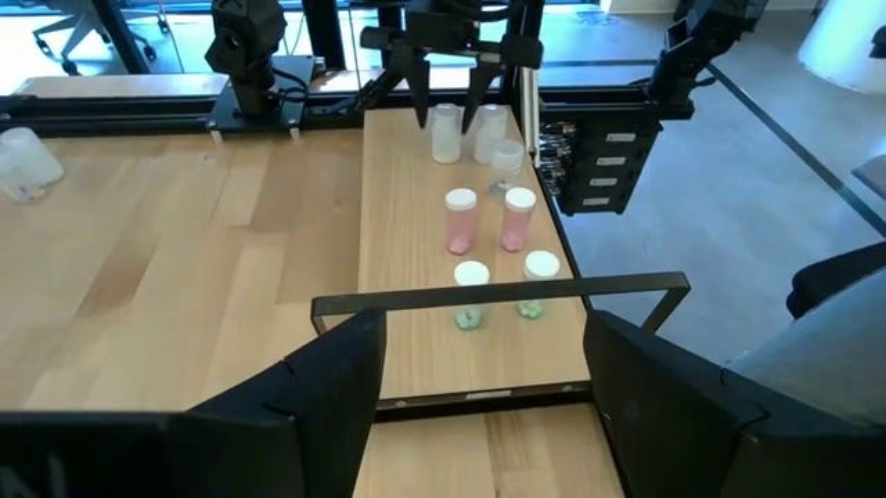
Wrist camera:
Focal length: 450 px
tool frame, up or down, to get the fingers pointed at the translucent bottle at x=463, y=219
down
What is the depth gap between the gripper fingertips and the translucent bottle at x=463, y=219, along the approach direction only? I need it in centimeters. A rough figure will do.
29 cm
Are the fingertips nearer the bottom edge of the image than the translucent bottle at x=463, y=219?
yep
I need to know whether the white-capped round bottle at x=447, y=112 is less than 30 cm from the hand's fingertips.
nope
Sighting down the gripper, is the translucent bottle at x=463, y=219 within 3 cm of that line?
nope
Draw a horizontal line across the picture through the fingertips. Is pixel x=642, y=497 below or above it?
below
